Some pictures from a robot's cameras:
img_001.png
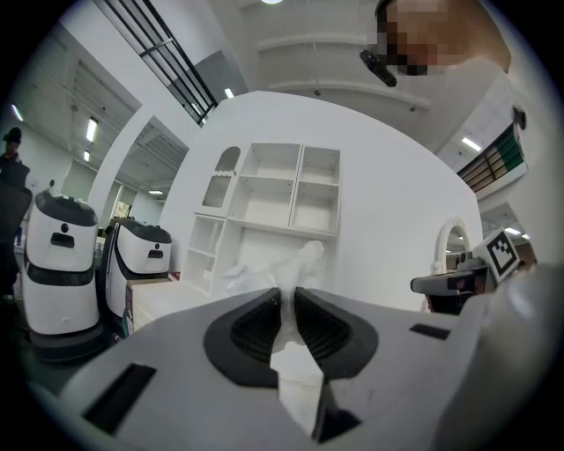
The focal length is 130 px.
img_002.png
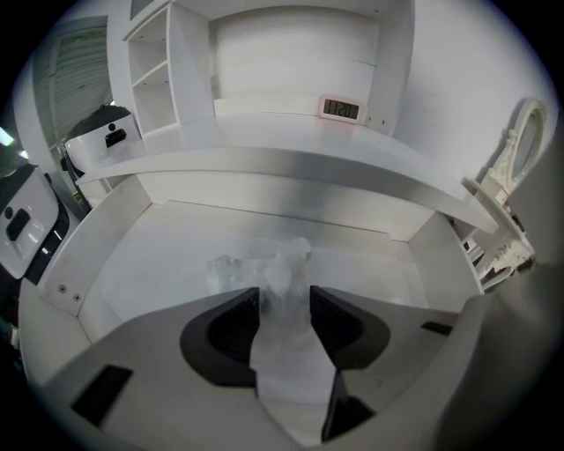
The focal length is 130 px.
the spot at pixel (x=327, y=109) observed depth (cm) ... 31.3
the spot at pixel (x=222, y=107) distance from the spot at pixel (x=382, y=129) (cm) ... 66.1
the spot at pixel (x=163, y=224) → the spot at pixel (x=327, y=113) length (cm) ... 49.6
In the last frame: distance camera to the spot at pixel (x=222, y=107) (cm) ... 46.3
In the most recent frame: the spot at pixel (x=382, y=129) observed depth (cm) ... 31.4
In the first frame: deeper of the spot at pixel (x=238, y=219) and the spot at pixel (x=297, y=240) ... spot at pixel (x=297, y=240)
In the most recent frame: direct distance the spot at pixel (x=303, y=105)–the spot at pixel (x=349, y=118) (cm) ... 22.5
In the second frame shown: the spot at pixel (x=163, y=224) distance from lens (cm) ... 17.7
